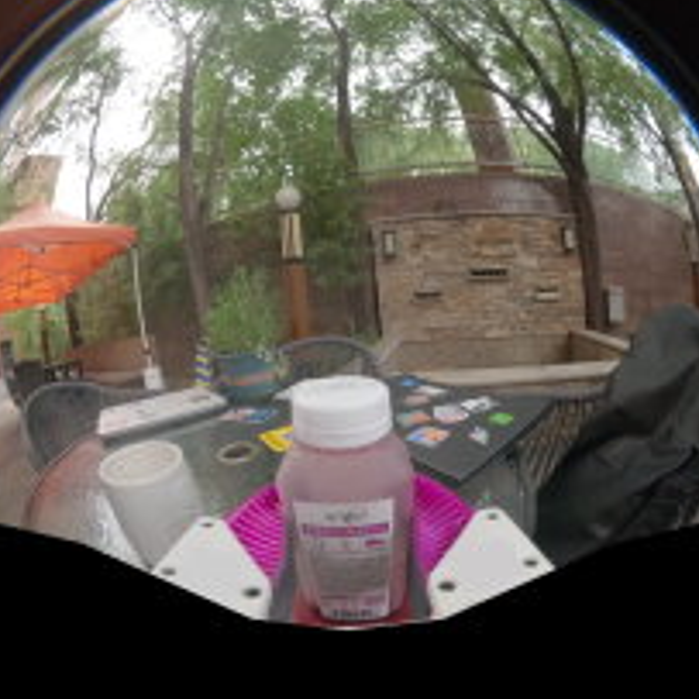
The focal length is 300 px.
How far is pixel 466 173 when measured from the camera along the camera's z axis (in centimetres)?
285.7

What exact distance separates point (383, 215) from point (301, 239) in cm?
116.7

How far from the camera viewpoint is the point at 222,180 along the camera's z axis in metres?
2.882

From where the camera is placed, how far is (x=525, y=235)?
9.107ft

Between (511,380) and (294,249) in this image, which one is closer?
(511,380)

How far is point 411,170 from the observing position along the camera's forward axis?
9.936 ft

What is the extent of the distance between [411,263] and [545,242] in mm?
1633

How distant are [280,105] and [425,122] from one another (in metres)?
1.764

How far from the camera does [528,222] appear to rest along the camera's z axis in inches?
107.49

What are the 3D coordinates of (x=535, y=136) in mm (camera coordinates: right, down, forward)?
(2236, -2599, 2325)

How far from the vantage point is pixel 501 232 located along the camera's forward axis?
2858 millimetres

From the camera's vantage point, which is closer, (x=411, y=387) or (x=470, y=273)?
(x=411, y=387)

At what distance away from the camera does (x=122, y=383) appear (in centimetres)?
345.9

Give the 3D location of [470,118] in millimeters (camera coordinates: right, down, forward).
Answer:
(1509, -2917, 2673)

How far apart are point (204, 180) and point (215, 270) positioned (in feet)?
3.705

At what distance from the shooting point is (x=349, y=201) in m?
2.694

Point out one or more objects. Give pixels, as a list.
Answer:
- white cup [149,494]
- orange umbrella [39,259]
- clear plastic bottle [346,497]
- patterned table [253,473]

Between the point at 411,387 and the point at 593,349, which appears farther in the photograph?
the point at 593,349
